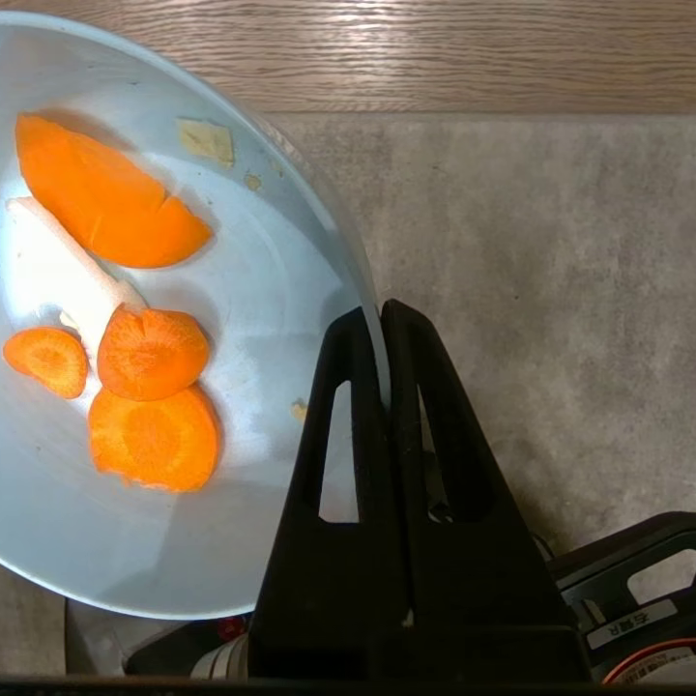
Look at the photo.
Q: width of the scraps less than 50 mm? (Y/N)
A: Y
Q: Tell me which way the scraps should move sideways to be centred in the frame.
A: right
